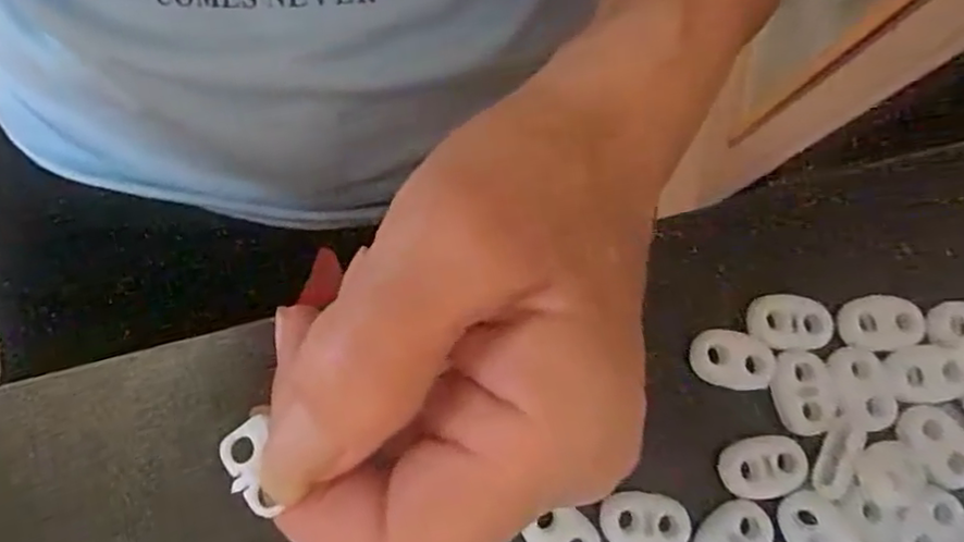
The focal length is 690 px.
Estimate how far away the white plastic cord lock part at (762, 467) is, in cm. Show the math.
Edge pixels: (716, 467), (809, 467)
Physical size ~ 2.4 cm
Apparent size = 809 - 716 = 93 px
Distance = focal length * physical size / apparent size = 690 * 2.4 / 93 = 17.8 cm
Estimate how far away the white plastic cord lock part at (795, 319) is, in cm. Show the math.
Edge pixels: (746, 322), (833, 322)
Physical size ~ 2.4 cm
Apparent size = 833 - 746 = 87 px
Distance = focal length * physical size / apparent size = 690 * 2.4 / 87 = 19.0 cm
